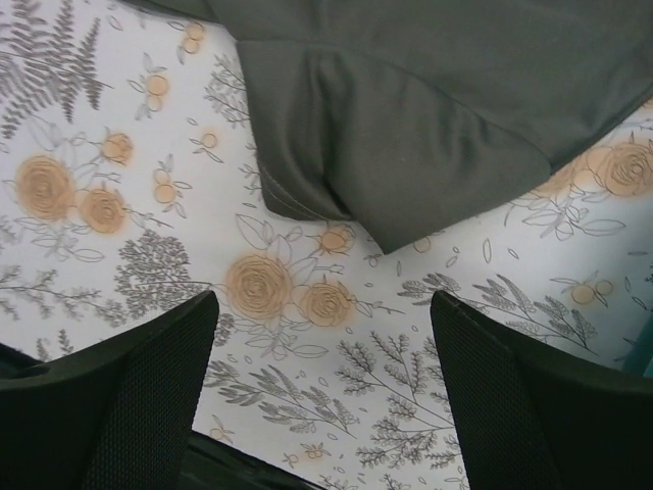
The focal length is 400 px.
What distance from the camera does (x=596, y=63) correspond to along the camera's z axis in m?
0.192

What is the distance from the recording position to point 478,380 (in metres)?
0.105

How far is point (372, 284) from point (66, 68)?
0.217 m

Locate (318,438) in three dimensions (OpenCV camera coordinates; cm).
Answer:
(-0.5, 11.7, 24.8)

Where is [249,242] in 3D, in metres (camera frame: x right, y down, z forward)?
(-0.045, -0.004, 0.233)

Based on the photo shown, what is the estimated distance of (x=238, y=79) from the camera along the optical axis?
0.714 ft

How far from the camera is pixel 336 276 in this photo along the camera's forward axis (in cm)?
22.9

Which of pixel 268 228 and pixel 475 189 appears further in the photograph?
pixel 268 228

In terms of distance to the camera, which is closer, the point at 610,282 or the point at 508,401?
the point at 508,401

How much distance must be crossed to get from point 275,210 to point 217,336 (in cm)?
8.8

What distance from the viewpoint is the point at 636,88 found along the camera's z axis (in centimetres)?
18.7

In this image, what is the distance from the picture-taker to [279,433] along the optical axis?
0.251m

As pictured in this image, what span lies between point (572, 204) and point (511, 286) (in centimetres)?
5.2

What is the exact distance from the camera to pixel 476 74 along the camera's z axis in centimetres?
20.1

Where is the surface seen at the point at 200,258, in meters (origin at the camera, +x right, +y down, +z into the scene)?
(-0.075, 0.005, 0.239)

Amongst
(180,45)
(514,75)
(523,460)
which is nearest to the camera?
(523,460)

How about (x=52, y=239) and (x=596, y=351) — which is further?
(x=52, y=239)

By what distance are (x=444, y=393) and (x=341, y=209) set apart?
0.123 metres

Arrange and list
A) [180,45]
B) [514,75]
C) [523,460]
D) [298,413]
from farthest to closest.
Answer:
[298,413], [180,45], [514,75], [523,460]

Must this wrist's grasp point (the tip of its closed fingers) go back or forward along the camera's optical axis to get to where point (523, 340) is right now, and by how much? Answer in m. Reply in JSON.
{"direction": "back", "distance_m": 0.053}

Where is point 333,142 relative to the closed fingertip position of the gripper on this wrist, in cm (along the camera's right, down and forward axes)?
(0.4, -7.3, 5.3)

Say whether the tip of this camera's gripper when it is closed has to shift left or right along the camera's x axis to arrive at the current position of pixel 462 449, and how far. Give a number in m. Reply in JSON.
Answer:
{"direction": "right", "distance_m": 0.041}

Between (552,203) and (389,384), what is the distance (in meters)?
0.134

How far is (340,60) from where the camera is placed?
0.672ft

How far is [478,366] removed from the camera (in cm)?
10.5

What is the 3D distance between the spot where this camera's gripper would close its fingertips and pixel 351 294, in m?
0.082

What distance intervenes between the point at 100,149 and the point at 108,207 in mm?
34
